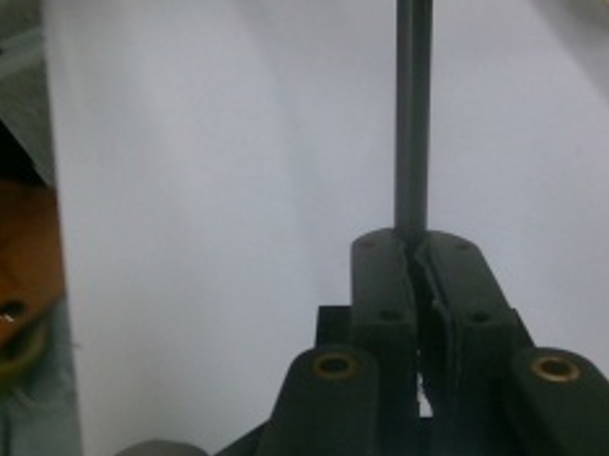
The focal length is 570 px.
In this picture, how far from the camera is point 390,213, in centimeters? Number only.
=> 22.9
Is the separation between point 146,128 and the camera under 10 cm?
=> No
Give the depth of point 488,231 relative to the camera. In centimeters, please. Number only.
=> 21.5
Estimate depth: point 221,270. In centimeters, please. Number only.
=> 23.7
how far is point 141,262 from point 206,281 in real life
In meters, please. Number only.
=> 0.032
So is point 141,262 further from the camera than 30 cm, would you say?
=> No
